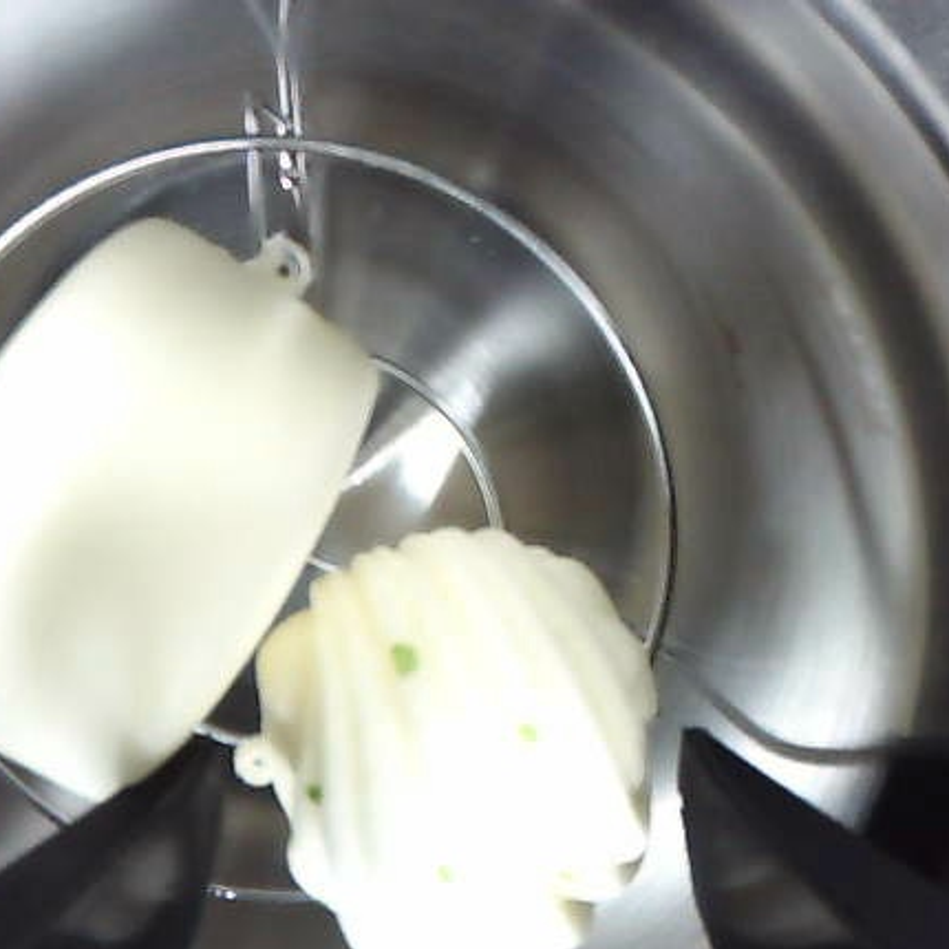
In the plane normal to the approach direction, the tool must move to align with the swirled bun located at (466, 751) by 1 millimetre to the right and 7 millimetres up.
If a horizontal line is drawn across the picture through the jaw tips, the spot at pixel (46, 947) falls below it.
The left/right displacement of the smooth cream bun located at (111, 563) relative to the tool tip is 35 millimetres to the left.
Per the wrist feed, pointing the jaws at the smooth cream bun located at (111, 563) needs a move up.
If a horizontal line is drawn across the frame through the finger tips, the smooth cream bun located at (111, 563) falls above it.
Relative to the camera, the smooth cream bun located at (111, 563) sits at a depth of 100 millimetres.
